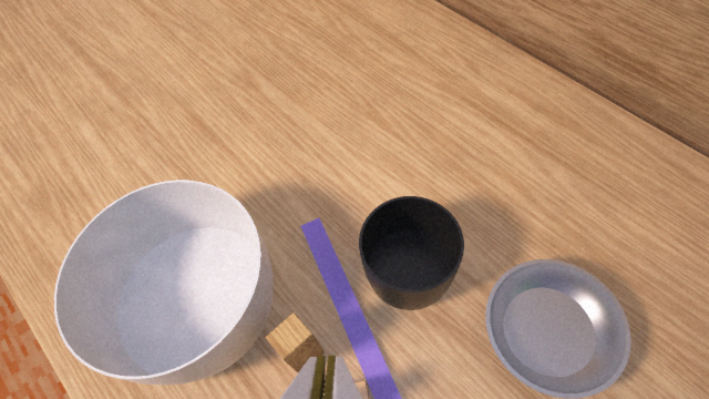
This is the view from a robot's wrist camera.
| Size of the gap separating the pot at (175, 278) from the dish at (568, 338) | 0.203m |
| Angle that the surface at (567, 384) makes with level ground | 45 degrees |
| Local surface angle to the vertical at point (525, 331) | 90 degrees |
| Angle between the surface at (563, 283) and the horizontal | 44 degrees |
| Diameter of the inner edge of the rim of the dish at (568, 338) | 0.118m |
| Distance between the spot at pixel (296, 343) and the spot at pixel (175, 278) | 0.186m |
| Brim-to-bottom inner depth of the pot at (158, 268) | 0.085m |
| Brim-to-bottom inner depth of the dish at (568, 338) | 0.024m |
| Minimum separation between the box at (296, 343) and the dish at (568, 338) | 0.153m |
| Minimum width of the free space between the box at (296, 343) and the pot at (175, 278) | 0.022m |
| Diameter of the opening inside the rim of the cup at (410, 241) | 0.091m |
